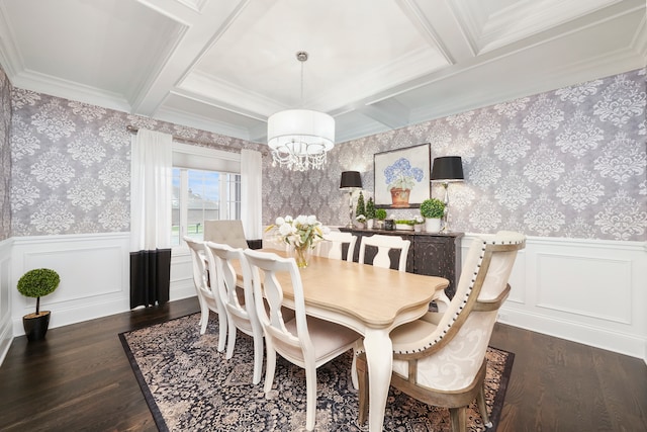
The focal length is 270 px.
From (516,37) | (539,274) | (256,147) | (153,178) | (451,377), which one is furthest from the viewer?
(256,147)

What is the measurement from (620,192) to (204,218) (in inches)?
191

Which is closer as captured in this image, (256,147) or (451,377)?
(451,377)

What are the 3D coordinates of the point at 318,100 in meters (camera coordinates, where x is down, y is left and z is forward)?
(-1.41, 0.06, 3.25)

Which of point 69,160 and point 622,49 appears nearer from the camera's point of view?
point 622,49

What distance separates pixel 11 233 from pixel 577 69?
5.72 metres

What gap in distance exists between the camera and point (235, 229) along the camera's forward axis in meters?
3.63

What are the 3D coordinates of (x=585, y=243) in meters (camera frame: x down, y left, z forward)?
(0.26, -2.47, 2.50)

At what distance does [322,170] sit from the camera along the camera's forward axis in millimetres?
4852

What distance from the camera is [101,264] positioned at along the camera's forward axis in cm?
322

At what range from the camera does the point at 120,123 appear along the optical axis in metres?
3.33

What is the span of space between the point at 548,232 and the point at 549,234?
0.02 metres

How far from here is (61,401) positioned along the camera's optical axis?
1739 mm

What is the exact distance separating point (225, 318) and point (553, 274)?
3.25 metres

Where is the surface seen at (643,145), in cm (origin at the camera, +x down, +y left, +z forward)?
(-60, -273, 227)

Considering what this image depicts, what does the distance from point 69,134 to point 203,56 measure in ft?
6.55

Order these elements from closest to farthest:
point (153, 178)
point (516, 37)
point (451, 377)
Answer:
1. point (451, 377)
2. point (516, 37)
3. point (153, 178)

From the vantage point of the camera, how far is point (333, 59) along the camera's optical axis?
253cm

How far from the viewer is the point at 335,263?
8.32ft

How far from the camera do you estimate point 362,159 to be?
4.32 metres

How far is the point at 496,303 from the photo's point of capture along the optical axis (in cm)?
110

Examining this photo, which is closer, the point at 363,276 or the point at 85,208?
the point at 363,276

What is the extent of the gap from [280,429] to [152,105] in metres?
3.49
